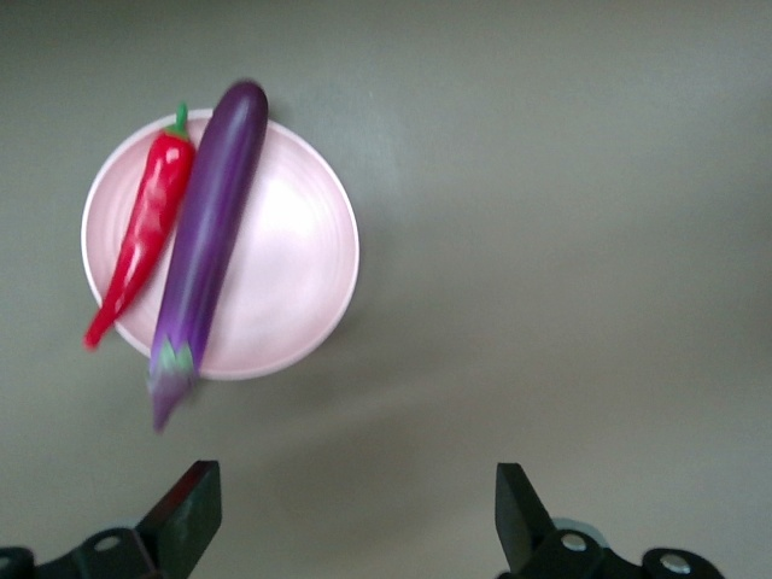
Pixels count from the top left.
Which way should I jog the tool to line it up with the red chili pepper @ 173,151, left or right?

Left for the red chili pepper @ 173,151.

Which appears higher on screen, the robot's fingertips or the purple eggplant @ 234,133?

The purple eggplant @ 234,133 is higher in the photo.

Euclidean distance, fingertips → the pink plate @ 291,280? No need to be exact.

That's about 24 cm.

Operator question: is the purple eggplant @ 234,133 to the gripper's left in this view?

yes

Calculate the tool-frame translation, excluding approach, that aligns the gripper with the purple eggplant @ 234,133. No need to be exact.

In the gripper frame, pointing the fingers straight at the purple eggplant @ 234,133 calls for a shift of 9 cm to the left and 16 cm up.

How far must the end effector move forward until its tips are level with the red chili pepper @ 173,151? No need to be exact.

17 cm from the fingertips.

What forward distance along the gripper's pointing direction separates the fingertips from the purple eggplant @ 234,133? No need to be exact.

16 cm more.

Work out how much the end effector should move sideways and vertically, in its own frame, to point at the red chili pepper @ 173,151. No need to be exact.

Shift 14 cm to the left and 15 cm up.

